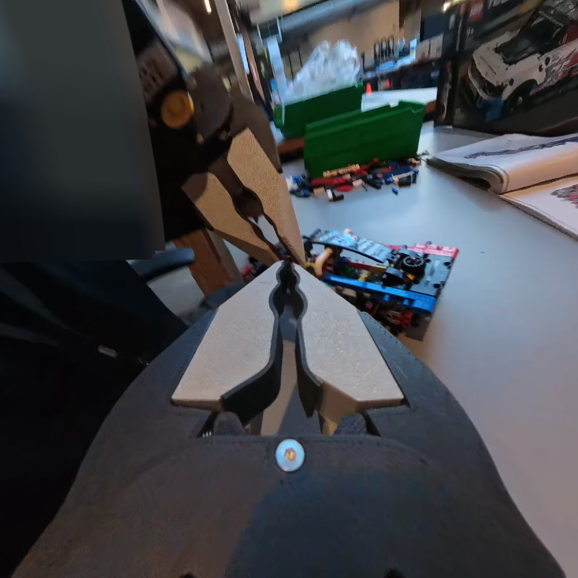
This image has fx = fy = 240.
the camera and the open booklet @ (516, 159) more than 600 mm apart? No
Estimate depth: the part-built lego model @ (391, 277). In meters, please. 0.220
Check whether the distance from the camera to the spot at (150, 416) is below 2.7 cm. No
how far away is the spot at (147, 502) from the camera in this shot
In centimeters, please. 4.3
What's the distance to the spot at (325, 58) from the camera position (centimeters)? 80.1
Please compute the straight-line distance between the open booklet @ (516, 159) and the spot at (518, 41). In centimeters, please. 37.0
